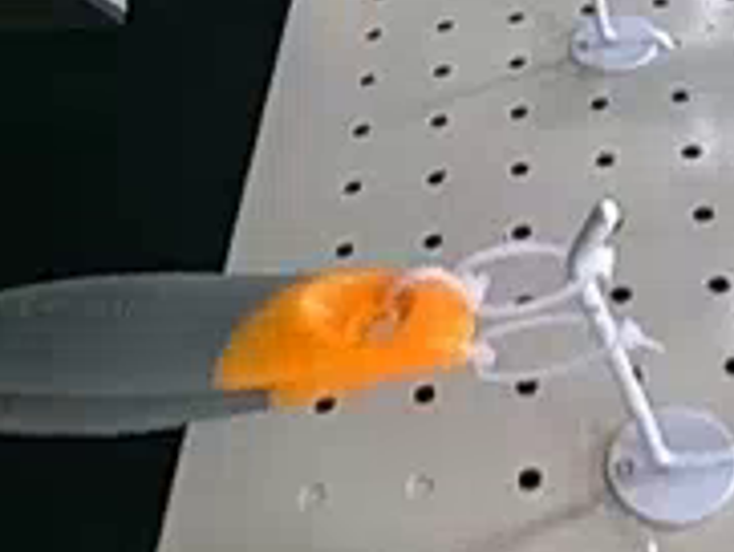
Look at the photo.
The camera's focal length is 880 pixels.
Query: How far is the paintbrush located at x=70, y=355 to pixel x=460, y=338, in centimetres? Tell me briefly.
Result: About 6.9 centimeters apart.
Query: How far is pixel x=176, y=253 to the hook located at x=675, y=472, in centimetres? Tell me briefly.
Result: About 22.2 centimeters apart.
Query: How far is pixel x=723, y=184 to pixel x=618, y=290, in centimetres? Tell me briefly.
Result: About 5.4 centimeters apart.
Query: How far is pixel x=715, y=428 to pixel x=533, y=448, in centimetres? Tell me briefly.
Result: About 4.8 centimeters apart.
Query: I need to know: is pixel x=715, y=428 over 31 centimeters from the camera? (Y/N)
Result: N.
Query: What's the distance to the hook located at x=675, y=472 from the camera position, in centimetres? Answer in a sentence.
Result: The depth is 21.0 centimeters.
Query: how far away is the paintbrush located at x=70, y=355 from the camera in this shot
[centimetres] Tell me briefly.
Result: Looks like 16.7 centimeters.
